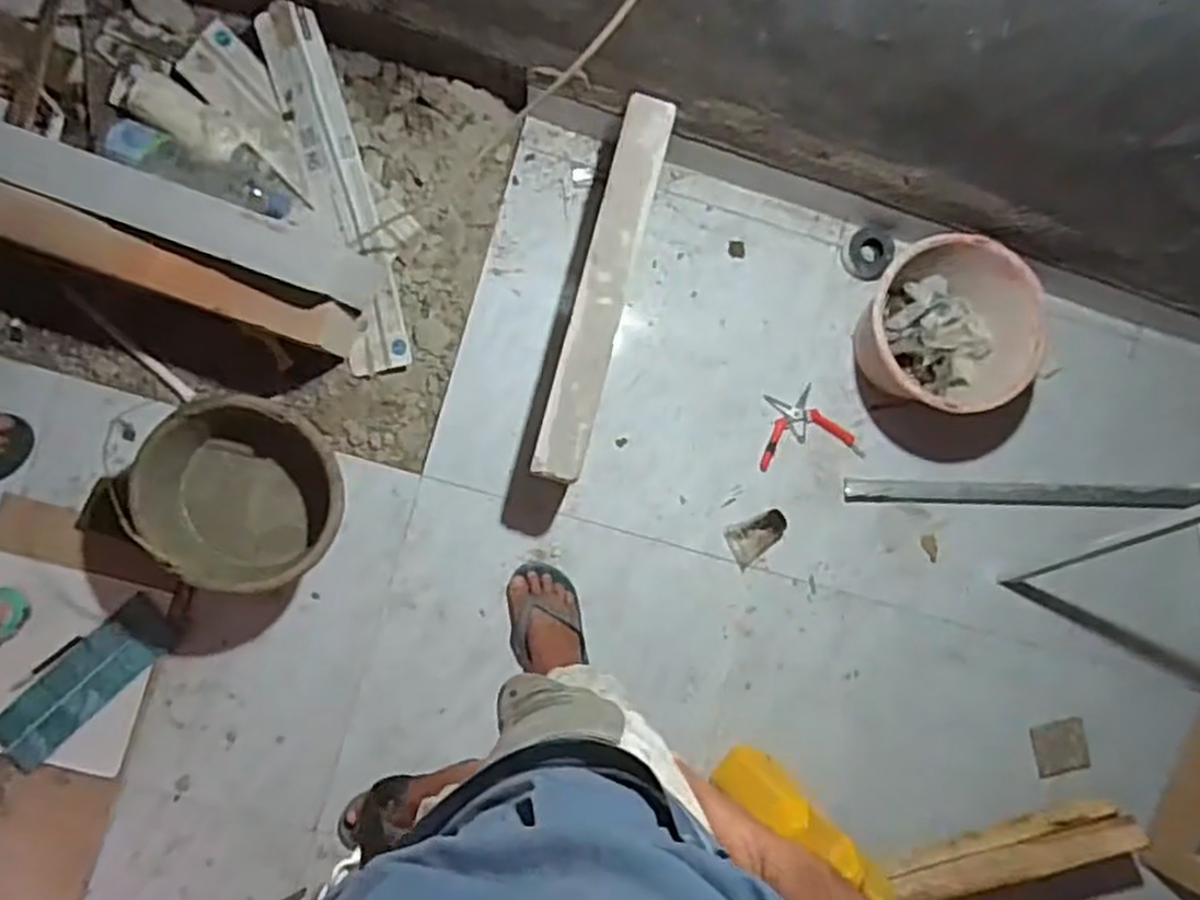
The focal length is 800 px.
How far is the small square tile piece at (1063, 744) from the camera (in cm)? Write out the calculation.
Endpoints: (1033, 753), (1087, 740)
True span ≈ 10.0 cm
Span in the image = √((1087 − 1033)² + (753 − 740)²) = 56 px
Depth = focal length × true span ÷ span in the image = 800 × 10.0 ÷ 56 = 142.9 cm
